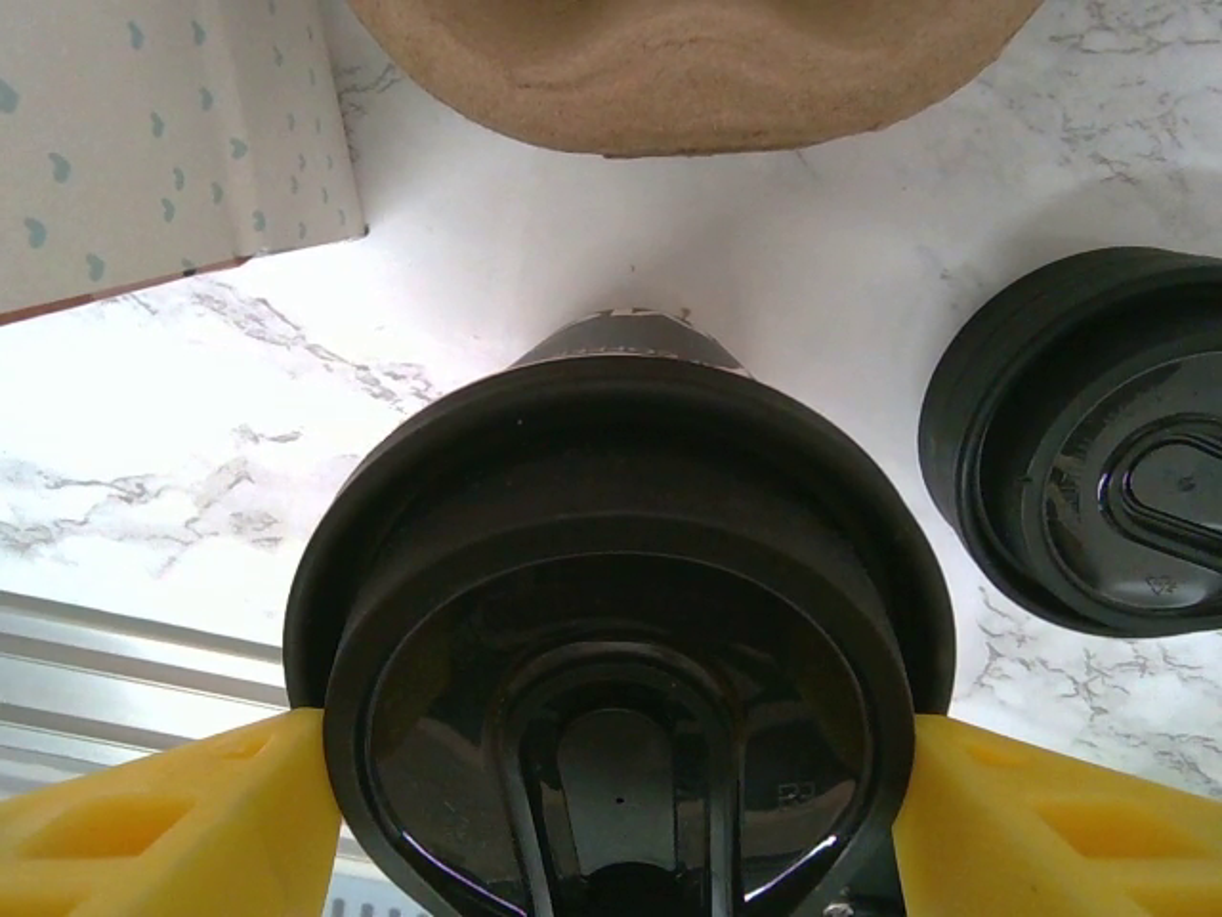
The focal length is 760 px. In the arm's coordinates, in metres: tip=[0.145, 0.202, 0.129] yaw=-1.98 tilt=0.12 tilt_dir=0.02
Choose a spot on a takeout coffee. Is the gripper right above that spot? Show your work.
Takeout coffee: at (621, 554)
Spot straight below the gripper: (614, 750)
Gap right in the image ≈ 0.001 m
Gap up in the image ≈ 0.031 m
Image right, in the arm's axes = (cos(yaw), sin(yaw)) = (cos(-1.98), sin(-1.98)) = (-0.398, -0.917)
Image up, in the arm's axes = (-sin(yaw), cos(yaw)) = (0.917, -0.398)
Move = gap right * image right + gap up * image up = 0.001 * (-0.398, -0.917) + 0.031 * (0.917, -0.398) = (0.028, -0.013) m
Goal = tip + move = (0.145, 0.202) + (0.028, -0.013) = (0.173, 0.189) m
Distance to move = sqrt(0.028^2 + (-0.013)^2) = 0.031 m
Lined up (within 0.02 m)? 0.031 >= 0.02, so no
